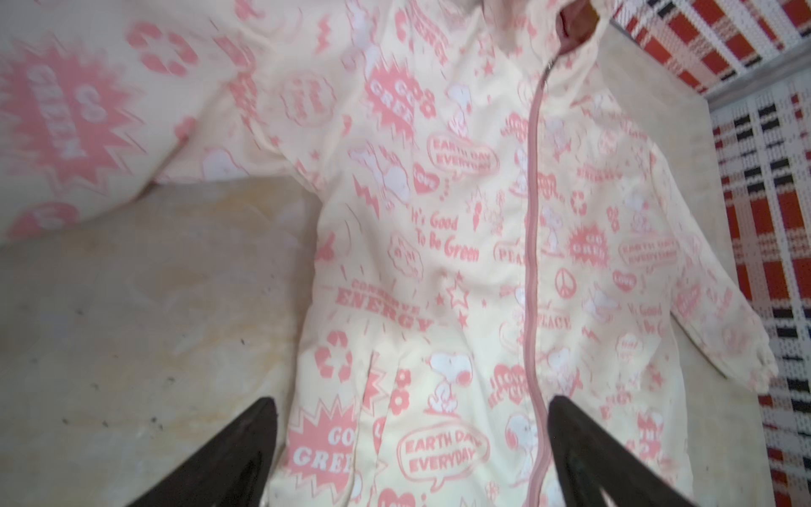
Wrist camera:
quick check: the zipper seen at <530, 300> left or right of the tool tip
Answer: Confirmed: right.
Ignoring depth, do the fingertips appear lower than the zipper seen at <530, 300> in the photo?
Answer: Yes.
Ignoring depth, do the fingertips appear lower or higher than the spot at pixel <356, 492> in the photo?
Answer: The fingertips are higher in the photo.
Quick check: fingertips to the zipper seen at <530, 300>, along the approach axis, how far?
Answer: About 6.4in, forward only.
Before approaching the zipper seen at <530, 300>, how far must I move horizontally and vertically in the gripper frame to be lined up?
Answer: It's 4.6in to the right and 3.0in down in the gripper's frame.
